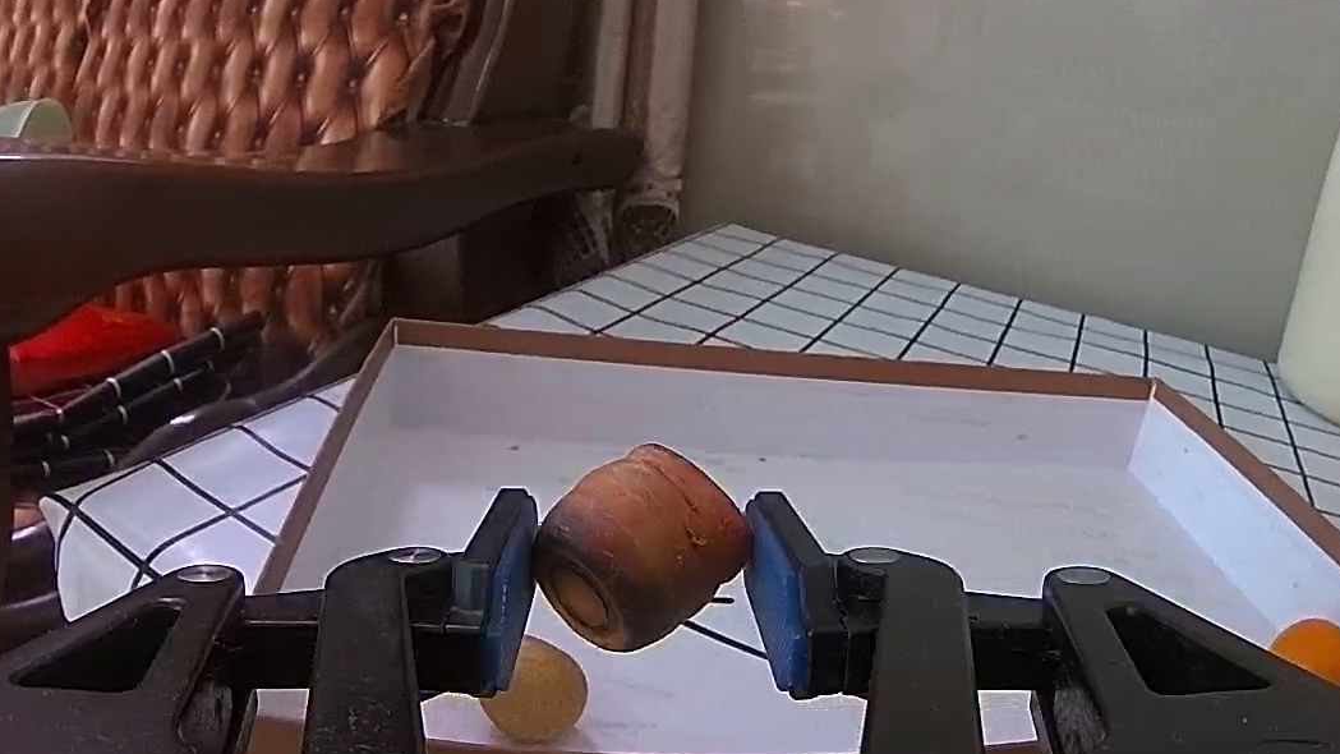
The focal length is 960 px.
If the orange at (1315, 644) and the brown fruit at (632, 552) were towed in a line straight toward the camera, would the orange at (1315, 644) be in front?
no
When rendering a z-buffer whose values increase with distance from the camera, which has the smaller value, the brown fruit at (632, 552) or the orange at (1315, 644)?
the brown fruit
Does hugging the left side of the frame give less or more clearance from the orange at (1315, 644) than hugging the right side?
more
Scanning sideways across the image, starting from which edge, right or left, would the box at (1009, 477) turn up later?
left
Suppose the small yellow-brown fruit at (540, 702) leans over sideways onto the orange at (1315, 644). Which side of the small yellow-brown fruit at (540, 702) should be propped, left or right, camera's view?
right
